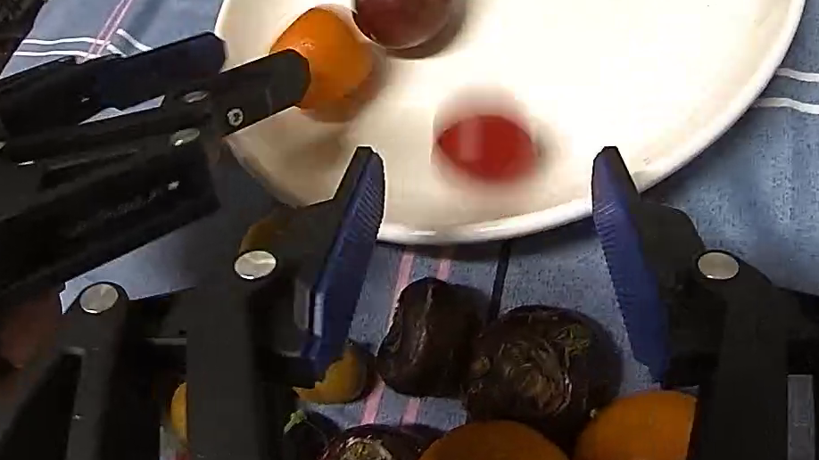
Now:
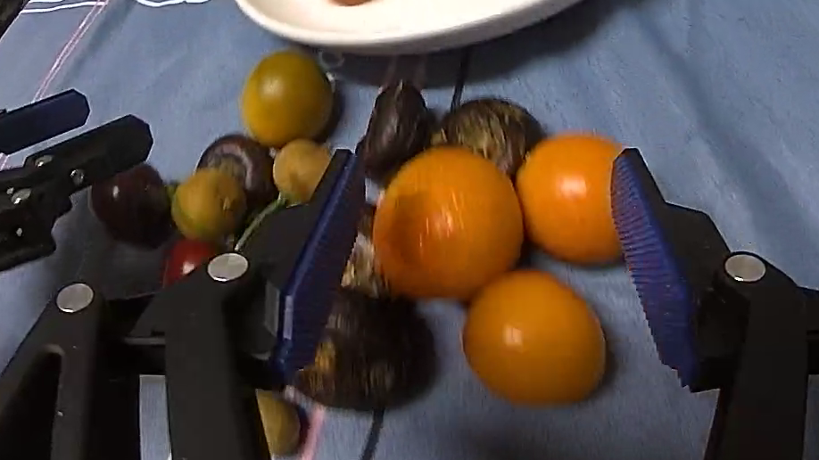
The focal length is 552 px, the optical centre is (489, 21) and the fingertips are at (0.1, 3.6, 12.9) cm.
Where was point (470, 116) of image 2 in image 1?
[520, 346]
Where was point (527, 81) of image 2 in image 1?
[589, 262]
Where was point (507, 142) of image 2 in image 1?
[567, 388]
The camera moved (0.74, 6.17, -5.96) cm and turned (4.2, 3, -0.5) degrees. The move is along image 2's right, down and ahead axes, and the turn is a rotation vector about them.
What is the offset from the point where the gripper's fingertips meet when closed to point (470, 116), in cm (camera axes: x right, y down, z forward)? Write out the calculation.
Match in image 1: (520, 346)
Lens distortion: too large to triangulate
Estimated depth ≈ 18.0 cm
Right of the camera = (x - centre x) * depth / focal length = (470 - 489) * 18.0 / 552 = -0.6 cm
Down from the camera = (y - centre y) * depth / focal length = (116 - 21) * 18.0 / 552 = 3.1 cm
From the fingertips = (right, down, depth) - fingertips = (-0.6, 3.1, 18.0) - (0.1, 3.6, 12.9) = (-0.7, -0.5, 5.1) cm
Between the fingers? no
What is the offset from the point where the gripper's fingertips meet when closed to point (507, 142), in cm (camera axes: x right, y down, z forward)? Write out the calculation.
Match in image 1: (567, 388)
Lens distortion: too large to triangulate
Estimated depth ≈ 16.9 cm
Right of the camera = (x - centre x) * depth / focal length = (507 - 489) * 16.9 / 552 = 0.6 cm
Down from the camera = (y - centre y) * depth / focal length = (142 - 21) * 16.9 / 552 = 3.7 cm
From the fingertips = (right, down, depth) - fingertips = (0.6, 3.7, 16.9) - (0.1, 3.6, 12.9) = (0.5, 0.1, 4.0) cm
Between the fingers? no
